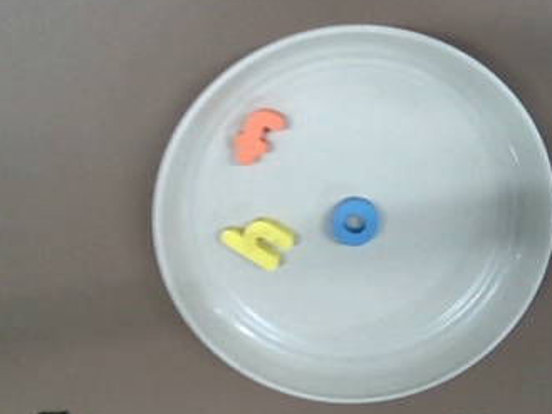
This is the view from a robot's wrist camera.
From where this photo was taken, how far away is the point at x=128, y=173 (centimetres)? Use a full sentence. Judging by eye, the point at x=128, y=173 is 34.5 centimetres from the camera.
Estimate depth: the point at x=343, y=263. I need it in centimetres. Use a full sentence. The distance between the lens and the point at x=343, y=263 is 34.7 centimetres.
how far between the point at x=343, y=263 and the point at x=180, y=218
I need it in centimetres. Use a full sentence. The distance from the point at x=343, y=263 to the point at x=180, y=218 is 8.9 centimetres.
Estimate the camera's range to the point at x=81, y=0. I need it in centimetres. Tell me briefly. The camera depth at the point at x=81, y=0 is 31.8 centimetres.
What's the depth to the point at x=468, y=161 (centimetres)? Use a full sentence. From where the picture was taken, the point at x=468, y=161 is about 32.3 centimetres away.
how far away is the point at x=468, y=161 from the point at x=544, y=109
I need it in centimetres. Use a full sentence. Going straight from the point at x=544, y=109 to the point at x=468, y=161 covers 4.7 centimetres.
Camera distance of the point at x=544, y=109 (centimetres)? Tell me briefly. The point at x=544, y=109 is at a depth of 32.0 centimetres.
